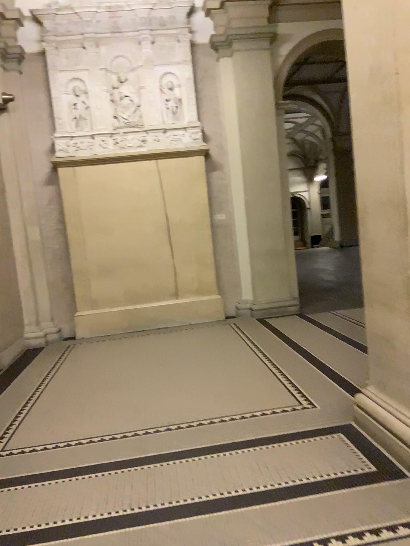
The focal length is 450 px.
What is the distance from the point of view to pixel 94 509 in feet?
7.87

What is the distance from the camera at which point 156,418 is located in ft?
11.5

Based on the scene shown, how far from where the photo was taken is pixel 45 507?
8.08ft

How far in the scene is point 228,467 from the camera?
268cm

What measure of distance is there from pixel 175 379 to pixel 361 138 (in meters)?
2.74

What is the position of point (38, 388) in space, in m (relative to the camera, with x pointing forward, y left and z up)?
(4.43, 1.62, -1.18)

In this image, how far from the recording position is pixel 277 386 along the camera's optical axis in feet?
12.8

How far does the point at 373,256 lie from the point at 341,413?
126cm

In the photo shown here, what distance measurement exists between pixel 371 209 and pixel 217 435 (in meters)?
1.80

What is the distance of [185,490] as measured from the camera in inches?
97.9

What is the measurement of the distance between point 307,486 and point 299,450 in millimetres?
388

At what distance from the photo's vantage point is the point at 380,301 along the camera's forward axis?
266cm

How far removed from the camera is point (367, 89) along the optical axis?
2.56 m

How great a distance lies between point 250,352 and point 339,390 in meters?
1.41

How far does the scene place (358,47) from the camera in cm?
259

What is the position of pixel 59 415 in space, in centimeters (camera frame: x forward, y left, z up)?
(372, 118, -122)

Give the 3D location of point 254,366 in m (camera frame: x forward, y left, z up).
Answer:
(4.47, -0.49, -0.98)

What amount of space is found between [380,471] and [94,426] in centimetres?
205
